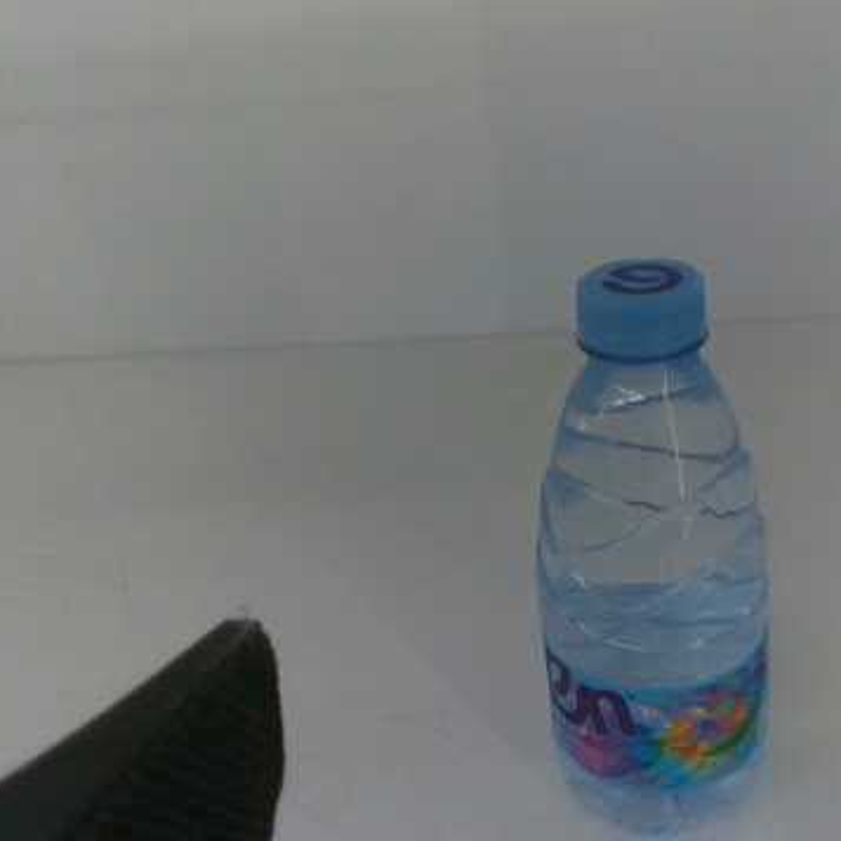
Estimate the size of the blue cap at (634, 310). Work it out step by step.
True span ≈ 3.0 cm
Edge pixels: (578, 310), (705, 310)
Span in the image = 705 − 578 = 127 px
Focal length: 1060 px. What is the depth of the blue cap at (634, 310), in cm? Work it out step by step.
Distance = focal length × true span ÷ span in the image = 1060 × 3.0 ÷ 127 = 25.0 cm
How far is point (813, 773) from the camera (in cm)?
33.4
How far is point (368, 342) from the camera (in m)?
0.659
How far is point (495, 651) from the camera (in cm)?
39.3
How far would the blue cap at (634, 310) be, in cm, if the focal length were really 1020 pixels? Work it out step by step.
Distance = focal length × true span ÷ span in the image = 1020 × 3.0 ÷ 127 = 24.1 cm
